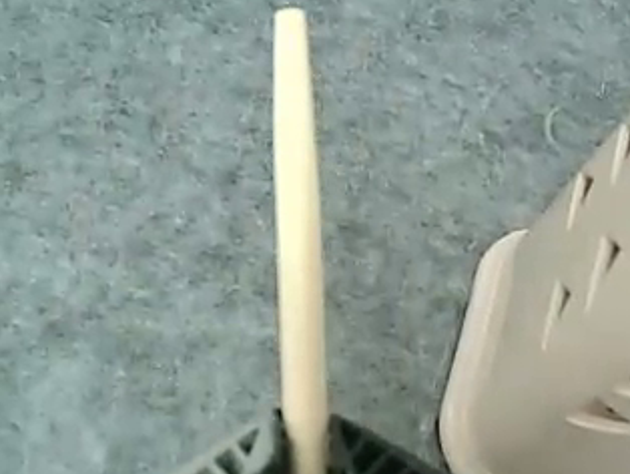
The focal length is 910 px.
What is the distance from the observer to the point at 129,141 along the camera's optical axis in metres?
0.207

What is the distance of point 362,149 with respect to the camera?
0.741ft

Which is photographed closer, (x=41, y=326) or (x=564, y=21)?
(x=41, y=326)

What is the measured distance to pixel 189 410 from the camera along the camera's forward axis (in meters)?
0.180

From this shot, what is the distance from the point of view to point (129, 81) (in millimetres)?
215

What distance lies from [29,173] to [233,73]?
56 millimetres

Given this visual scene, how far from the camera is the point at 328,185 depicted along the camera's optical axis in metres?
0.218

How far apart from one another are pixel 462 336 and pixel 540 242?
0.029 meters

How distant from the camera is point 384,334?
0.204m

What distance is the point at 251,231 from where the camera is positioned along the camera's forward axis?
20.4 cm

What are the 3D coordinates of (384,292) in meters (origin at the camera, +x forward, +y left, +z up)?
(0.209, -0.016, -0.013)

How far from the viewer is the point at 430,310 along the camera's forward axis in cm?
20.9

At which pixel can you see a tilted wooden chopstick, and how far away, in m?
(295, 203), 0.132 m

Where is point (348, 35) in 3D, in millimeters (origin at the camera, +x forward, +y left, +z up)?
(244, -9, 52)

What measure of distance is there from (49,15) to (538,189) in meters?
0.125

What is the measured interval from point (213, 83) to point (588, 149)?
0.331 ft
